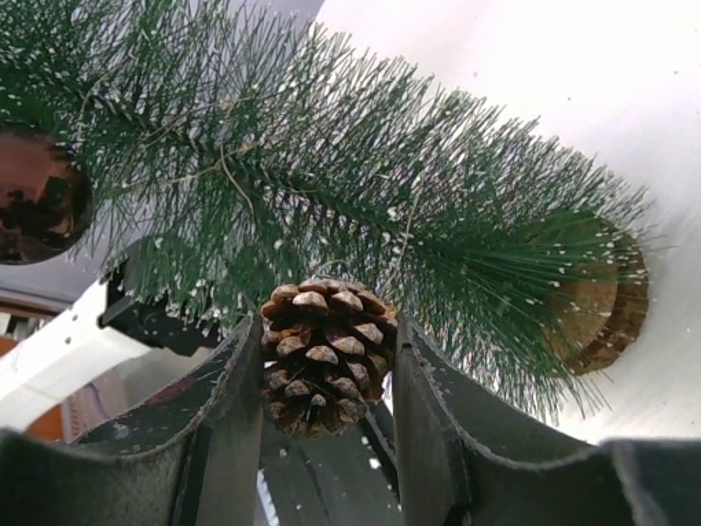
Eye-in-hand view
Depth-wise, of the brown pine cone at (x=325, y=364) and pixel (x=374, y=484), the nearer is the brown pine cone at (x=325, y=364).
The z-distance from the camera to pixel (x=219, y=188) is 19.3 cm.
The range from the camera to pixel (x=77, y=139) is 18.2 cm.
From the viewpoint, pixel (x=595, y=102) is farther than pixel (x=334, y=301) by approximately 17.8 cm.
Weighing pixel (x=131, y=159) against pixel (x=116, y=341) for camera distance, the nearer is pixel (x=131, y=159).
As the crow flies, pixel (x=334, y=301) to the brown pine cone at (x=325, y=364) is 1.6 cm.
